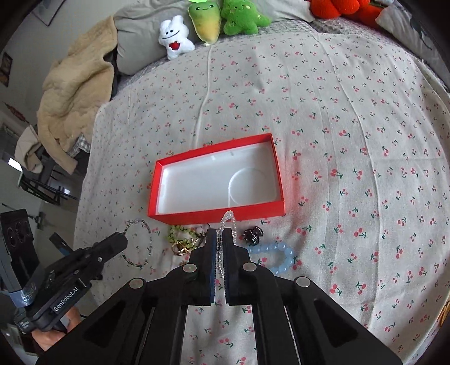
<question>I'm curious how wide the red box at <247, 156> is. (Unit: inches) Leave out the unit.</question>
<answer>4.2</answer>
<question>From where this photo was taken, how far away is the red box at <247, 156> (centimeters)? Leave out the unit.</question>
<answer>22.7</answer>
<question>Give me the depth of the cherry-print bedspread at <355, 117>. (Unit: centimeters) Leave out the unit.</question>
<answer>20.5</answer>
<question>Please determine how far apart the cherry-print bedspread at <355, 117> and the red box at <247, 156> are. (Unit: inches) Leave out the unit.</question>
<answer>8.1</answer>
